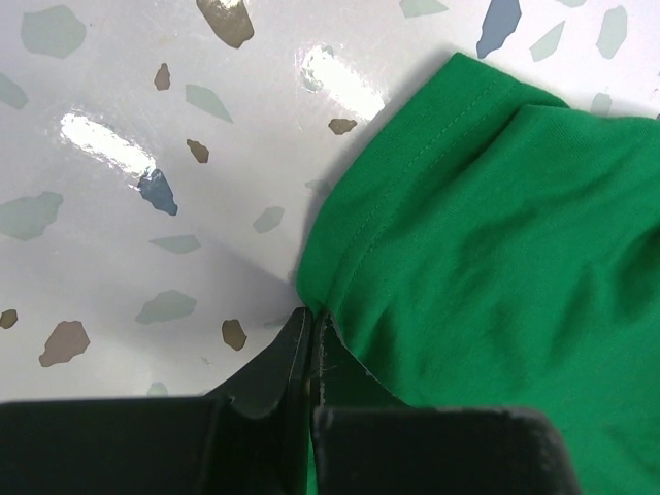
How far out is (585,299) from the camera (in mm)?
160

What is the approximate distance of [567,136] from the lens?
0.137 meters

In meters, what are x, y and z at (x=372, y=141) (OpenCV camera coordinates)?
(0.012, -0.035, 0.131)

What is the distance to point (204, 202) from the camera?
0.416 ft

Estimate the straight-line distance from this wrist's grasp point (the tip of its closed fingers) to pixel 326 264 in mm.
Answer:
21

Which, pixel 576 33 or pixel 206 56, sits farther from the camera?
pixel 576 33

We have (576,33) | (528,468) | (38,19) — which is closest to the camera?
(528,468)

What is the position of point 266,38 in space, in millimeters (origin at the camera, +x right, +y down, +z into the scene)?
(-20, -60, 113)

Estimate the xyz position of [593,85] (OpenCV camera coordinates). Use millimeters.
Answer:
(92, -60, 143)

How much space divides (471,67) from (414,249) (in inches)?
2.42

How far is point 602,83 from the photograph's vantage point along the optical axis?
144 millimetres

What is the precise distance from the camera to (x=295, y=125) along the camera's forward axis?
0.124m

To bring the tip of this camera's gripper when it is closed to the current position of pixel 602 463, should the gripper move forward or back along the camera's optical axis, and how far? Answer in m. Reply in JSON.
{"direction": "forward", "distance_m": 0.048}

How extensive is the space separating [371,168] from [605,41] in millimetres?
94

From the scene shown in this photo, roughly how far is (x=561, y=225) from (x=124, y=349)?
16.4 centimetres

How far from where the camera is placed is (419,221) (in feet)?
0.456

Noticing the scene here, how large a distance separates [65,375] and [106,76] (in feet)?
0.330

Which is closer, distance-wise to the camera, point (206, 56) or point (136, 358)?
point (206, 56)

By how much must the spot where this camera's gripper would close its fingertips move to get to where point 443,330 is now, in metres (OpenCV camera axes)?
(0.049, 0.006, 0.005)

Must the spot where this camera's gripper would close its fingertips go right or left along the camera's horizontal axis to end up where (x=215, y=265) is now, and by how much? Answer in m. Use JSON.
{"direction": "left", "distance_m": 0.033}

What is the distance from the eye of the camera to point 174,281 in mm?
134

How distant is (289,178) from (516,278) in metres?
0.092

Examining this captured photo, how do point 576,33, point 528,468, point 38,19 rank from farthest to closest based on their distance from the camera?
point 576,33 → point 38,19 → point 528,468

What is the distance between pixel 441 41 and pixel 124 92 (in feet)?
0.313

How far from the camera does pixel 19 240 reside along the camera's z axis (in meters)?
0.118

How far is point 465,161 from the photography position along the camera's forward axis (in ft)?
0.455

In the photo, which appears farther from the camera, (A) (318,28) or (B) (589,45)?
(B) (589,45)
